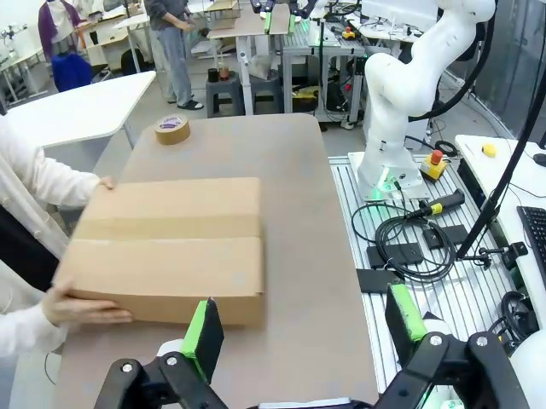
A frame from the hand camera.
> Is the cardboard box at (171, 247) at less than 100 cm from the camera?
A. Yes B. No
A.
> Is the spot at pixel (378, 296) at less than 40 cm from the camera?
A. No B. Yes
A.
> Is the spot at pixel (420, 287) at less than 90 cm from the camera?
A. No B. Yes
B.
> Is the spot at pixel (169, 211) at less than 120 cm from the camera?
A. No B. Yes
B.
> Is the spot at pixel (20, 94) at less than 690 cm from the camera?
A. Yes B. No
A.
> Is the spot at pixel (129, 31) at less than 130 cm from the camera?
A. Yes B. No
B.
